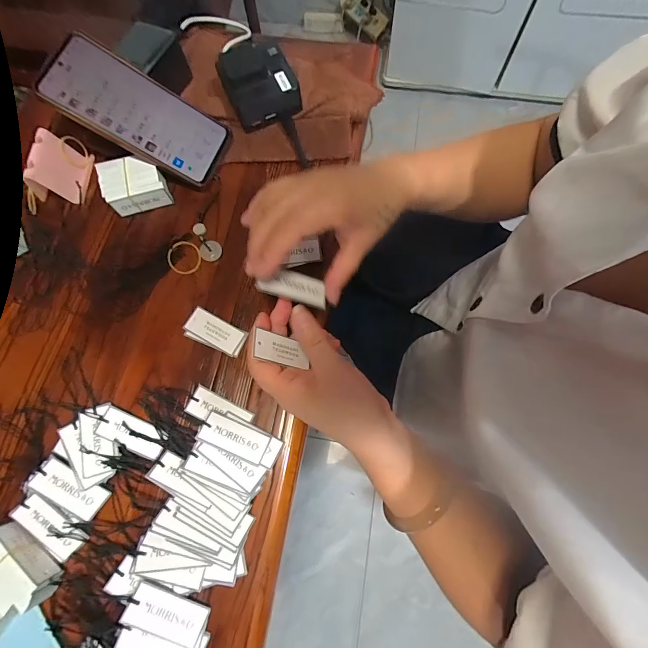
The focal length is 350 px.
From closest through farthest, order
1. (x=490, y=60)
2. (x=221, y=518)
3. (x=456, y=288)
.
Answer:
(x=221, y=518), (x=456, y=288), (x=490, y=60)

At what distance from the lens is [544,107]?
130.1cm

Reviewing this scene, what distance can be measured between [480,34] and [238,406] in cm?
136.2

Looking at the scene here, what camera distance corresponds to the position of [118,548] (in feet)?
0.94

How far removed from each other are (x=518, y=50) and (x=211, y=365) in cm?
141.2

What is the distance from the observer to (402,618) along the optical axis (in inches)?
33.20

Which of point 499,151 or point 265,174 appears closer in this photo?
point 499,151

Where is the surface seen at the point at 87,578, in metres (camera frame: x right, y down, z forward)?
(-0.187, 0.202, 0.280)

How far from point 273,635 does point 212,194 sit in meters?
1.02

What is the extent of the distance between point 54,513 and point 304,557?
0.78 m

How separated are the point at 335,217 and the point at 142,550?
29.2 cm

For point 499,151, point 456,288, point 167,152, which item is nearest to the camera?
point 499,151

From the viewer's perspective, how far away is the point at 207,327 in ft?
1.11

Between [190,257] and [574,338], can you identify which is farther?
[190,257]

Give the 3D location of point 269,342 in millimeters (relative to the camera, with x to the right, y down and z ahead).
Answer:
(-43, 14, 275)

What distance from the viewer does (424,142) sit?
55.06 inches

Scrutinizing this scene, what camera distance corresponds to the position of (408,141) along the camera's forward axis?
4.315ft

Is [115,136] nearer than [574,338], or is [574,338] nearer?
[574,338]

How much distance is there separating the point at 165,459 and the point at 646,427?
315mm

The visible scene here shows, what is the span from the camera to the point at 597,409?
17.3 centimetres

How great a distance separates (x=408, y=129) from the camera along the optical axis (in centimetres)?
133.9

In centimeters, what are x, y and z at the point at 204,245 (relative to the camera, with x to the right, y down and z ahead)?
(-12.2, -8.0, 35.9)

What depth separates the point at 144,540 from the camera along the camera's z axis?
0.28 metres
